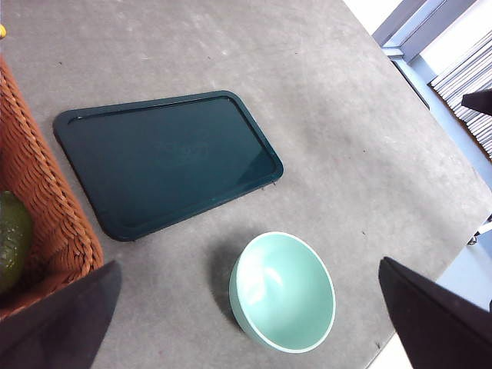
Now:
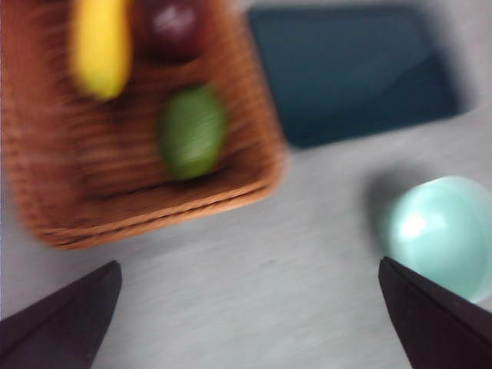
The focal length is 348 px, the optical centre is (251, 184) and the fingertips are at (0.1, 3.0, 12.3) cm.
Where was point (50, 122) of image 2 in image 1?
out of view
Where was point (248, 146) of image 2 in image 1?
[62, 249]
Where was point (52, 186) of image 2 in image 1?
out of view
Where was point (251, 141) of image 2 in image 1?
[63, 242]
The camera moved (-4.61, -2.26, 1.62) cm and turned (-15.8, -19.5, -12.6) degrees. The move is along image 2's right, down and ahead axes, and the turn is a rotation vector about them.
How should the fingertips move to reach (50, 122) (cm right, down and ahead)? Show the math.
In image 1: out of view, so can't triangulate
Estimated depth ≈ 28.3 cm
Right of the camera ≈ -16.2 cm
Down from the camera ≈ -5.0 cm
From the fingertips = (right, down, depth) - fingertips = (-16.2, -5.0, 28.3) - (0.1, 3.0, 12.3) = (-16.3, -8.0, 16.0) cm
Between the fingers? no
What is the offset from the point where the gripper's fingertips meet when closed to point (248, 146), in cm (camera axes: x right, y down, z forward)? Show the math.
In image 1: (62, 249)
Lens distortion: small
Corrected for the turn = (62, 249) rotated by (15.8, 19.5, 12.6) degrees = (197, 124)
Disparity in x = 197 - 248 = -51 px
Pixels from centre = 197 - 251 = -54 px
Depth = (focal length * move right - pixels from centre * move ahead) / disparity = (348 * (-4.61) - (-54) * 1.62) / (-51) = (-1604.28 - (-87.48)) / (-51) = -1516.8 / (-51) = 29.7 cm
Right of the camera = (x - centre x) * depth / focal length = (248 - 251) * 29.7 / 348 = -0.3 cm
Down from the camera = (y - centre y) * depth / focal length = (146 - 184) * 29.7 / 348 = -3.2 cm
From the fingertips = (right, down, depth) - fingertips = (-0.3, -3.2, 29.7) - (0.1, 3.0, 12.3) = (-0.4, -6.2, 17.4) cm
Between the fingers? no
